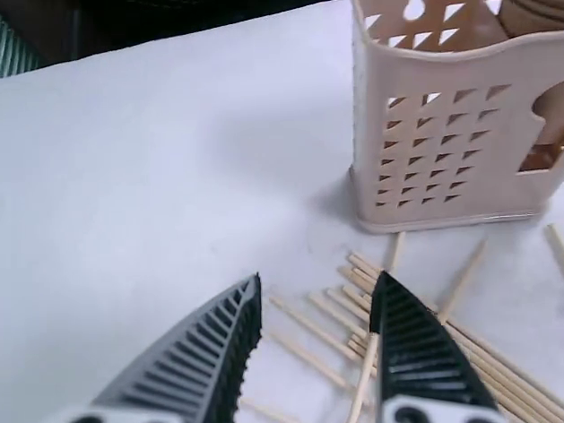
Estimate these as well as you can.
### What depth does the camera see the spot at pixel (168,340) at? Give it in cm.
That's 10 cm.

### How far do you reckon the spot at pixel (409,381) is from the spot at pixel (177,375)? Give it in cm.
roughly 5 cm

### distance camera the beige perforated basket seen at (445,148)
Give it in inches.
It's roughly 9 in from the lens.

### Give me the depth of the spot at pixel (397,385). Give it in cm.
Its depth is about 8 cm.

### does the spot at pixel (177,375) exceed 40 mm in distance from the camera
Yep.

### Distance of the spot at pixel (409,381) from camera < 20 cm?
Yep.

